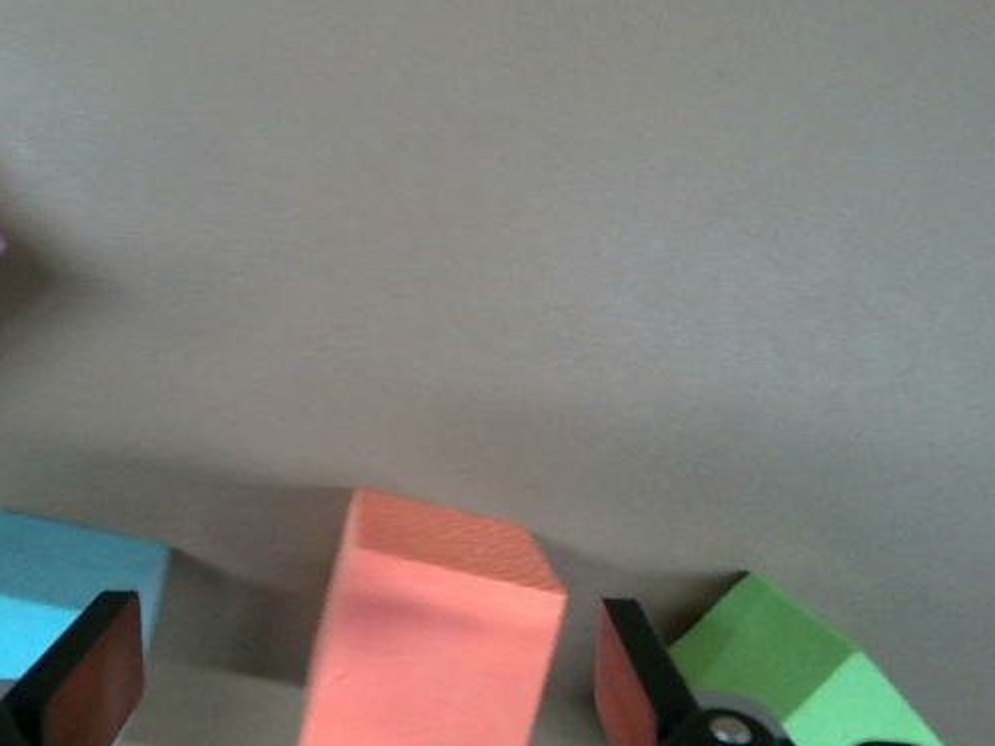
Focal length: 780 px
To slide the green block at [793, 662] away from the centre of the photo, which side of it should I push, right or left?
[a] left [b] right
[a] left
Would you agree or disagree that, from the camera's view, the green block at [793, 662] is not on the gripper's right?
[a] agree [b] disagree
[b] disagree
